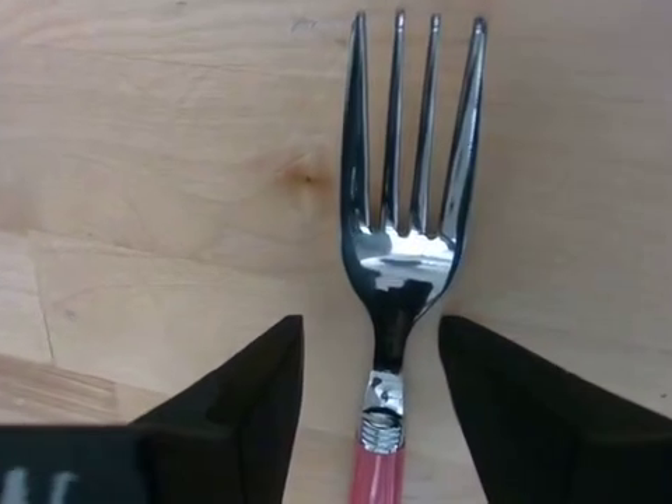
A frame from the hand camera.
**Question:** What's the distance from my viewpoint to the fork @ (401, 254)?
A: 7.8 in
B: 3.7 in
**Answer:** B

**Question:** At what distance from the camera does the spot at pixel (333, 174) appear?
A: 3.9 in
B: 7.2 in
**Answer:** A

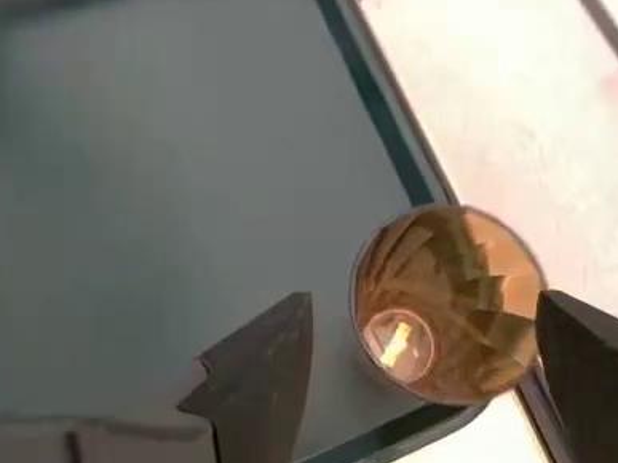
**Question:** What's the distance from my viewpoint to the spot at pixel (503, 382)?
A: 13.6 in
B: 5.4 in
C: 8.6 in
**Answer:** C

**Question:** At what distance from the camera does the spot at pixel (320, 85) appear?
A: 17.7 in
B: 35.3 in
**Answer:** A

